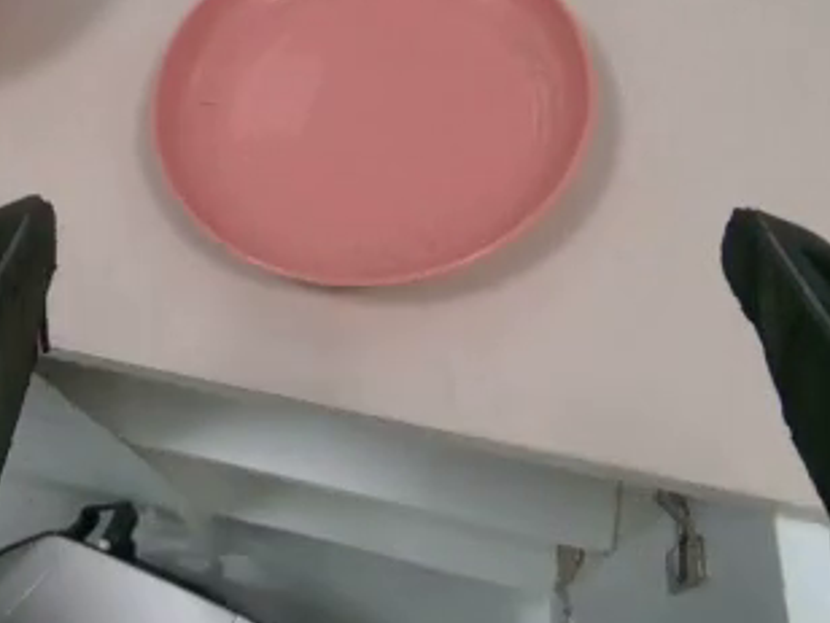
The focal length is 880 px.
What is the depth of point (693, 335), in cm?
30.6
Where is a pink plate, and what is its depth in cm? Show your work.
Location: (373, 95)
Opposite edges: (154, 106), (594, 106)
Size in the image = 594 - 154 = 440 px
Real size ~ 17.0 cm
Distance = focal length * real size / size in the image = 880 * 17.0 / 440 = 34.0 cm
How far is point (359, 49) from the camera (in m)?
0.373
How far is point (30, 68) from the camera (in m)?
0.391
